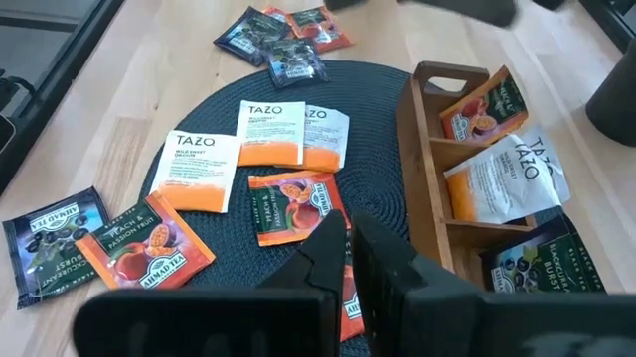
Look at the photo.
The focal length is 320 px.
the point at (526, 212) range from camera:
22.5 cm.
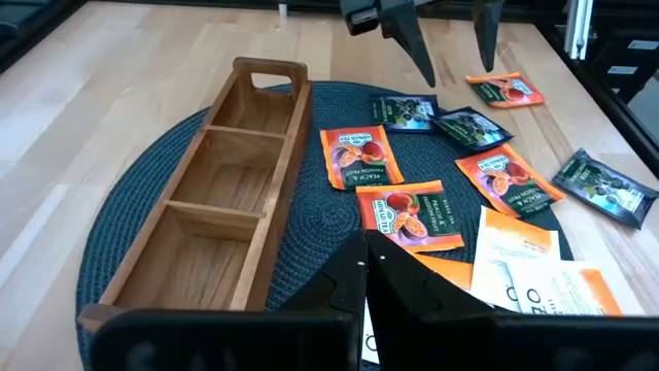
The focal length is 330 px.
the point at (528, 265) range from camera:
24.5 cm.
